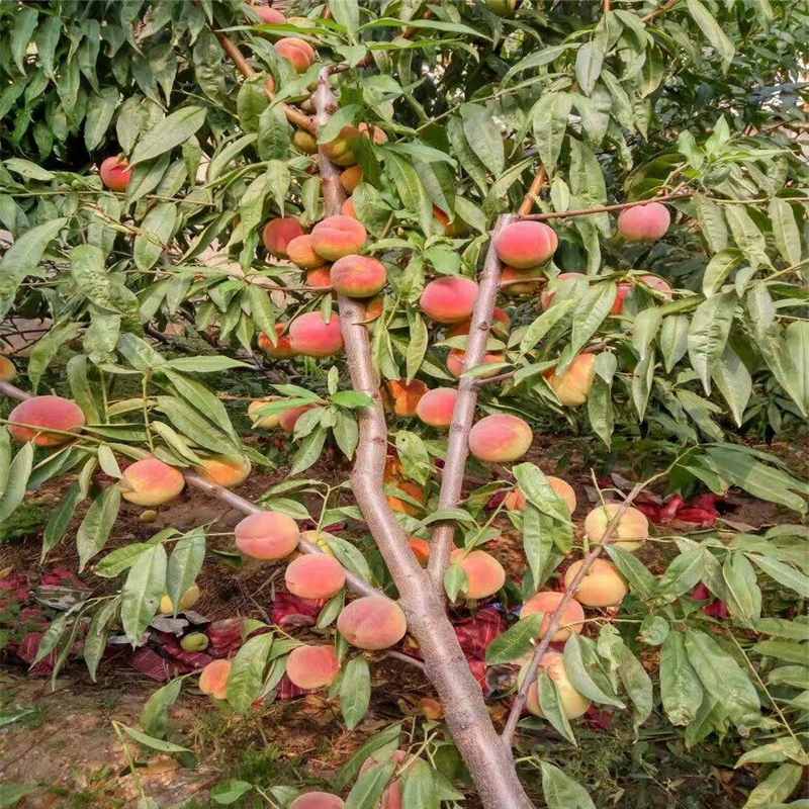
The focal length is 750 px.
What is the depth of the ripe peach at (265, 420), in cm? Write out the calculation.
Edges: (268, 396), (268, 429)
Real size ≈ 5.3 cm
Apparent size = 429 − 396 = 33 px
Distance from the camera = focal length × real size ÷ apparent size = 750 × 5.3 ÷ 33 = 120.5 cm
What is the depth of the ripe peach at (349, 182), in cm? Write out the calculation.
Edges: (350, 167), (350, 194)
Real size ≈ 4.8 cm
Apparent size = 194 − 167 = 27 px
Distance from the camera = focal length × real size ÷ apparent size = 750 × 4.8 ÷ 27 = 133.3 cm
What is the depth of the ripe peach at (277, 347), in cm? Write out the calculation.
Edges: (276, 324), (288, 358)
Real size ≈ 6.4 cm
Apparent size = √((288 − 276)² + (358 − 324)²) = 36 px
Distance from the camera = focal length × real size ÷ apparent size = 750 × 6.4 ÷ 36 = 133.3 cm
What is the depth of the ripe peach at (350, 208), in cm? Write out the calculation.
Edges: (349, 196), (355, 220)
Real size ≈ 3.9 cm
Apparent size = √((355 − 349)² + (220 − 196)²) = 25 px
Distance from the camera = focal length × real size ÷ apparent size = 750 × 3.9 ÷ 25 = 117.0 cm
